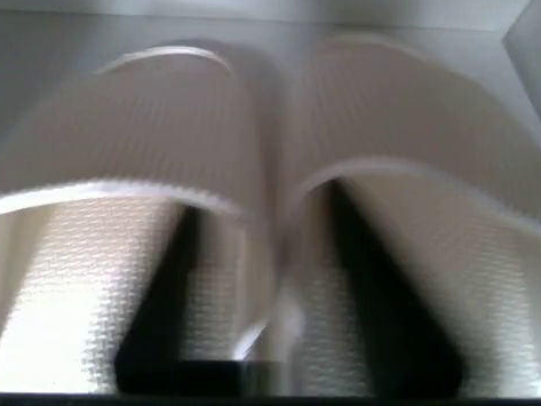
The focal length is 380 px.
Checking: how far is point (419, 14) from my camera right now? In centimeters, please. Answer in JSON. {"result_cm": 23.2}
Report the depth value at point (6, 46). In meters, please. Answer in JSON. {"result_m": 0.203}
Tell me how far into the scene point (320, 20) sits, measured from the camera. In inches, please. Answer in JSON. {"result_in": 9.1}
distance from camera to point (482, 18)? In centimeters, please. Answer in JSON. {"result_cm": 23.2}
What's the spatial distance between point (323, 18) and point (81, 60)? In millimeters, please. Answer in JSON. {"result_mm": 144}
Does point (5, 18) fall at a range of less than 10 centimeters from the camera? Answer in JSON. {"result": false}
